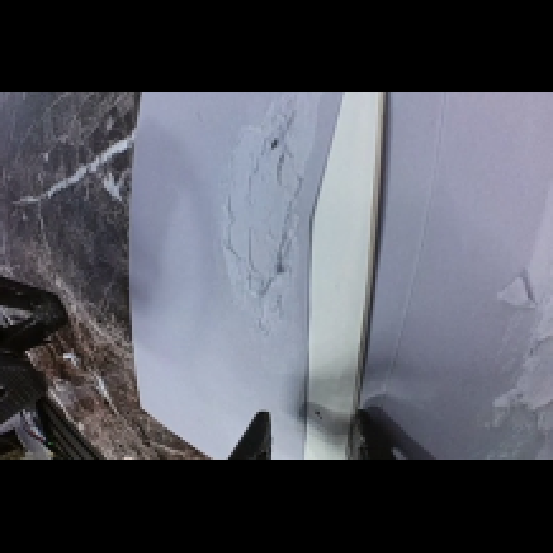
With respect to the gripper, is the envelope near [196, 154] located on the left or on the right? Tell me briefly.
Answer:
The envelope near [196, 154]? left.
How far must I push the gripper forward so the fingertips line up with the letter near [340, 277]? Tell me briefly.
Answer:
1.7 cm from the fingertips.
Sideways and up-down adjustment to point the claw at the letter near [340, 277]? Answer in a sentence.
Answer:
I'd say 0.8 cm to the right and 4.1 cm up.
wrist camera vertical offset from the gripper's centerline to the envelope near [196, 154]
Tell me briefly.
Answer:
Approximately 6.7 cm up.
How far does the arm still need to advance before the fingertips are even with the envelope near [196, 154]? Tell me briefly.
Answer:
5.1 cm more.
